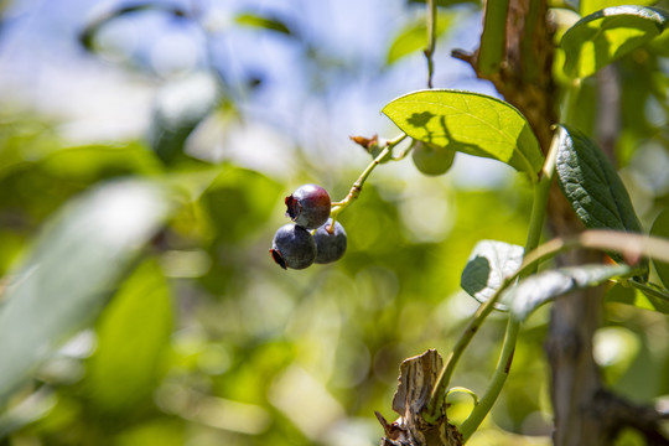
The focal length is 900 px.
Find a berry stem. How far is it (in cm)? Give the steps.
Pixel: (363, 177)
Opposite edges: (332, 226), (402, 134)
Size in the image = √((402 − 332)² + (226 − 134)²) = 116 px
Physical size ≈ 3.2 cm
Distance = focal length × physical size ÷ size in the image = 900 × 3.2 ÷ 116 = 24.8 cm
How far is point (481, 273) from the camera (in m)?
0.252
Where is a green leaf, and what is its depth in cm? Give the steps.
Pixel: (468, 126)
Opposite edges: (388, 103), (540, 150)
Size in the image = √((540 − 388)² + (150 − 103)²) = 159 px
Physical size ≈ 4.3 cm
Distance = focal length × physical size ÷ size in the image = 900 × 4.3 ÷ 159 = 24.3 cm
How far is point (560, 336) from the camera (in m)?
0.323
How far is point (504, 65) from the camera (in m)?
0.276
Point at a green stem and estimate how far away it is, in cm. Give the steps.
Pixel: (512, 322)
Opposite edges: (465, 441), (556, 134)
Size in the image = √((556 − 465)² + (441 − 134)²) = 320 px
Physical size ≈ 8.4 cm
Distance = focal length × physical size ÷ size in the image = 900 × 8.4 ÷ 320 = 23.6 cm
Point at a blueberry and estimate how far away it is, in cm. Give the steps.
Pixel: (292, 247)
Opposite edges: (276, 231), (310, 264)
Size in the image = √((310 − 276)² + (264 − 231)²) = 47 px
Physical size ≈ 1.4 cm
Distance = focal length × physical size ÷ size in the image = 900 × 1.4 ÷ 47 = 26.8 cm
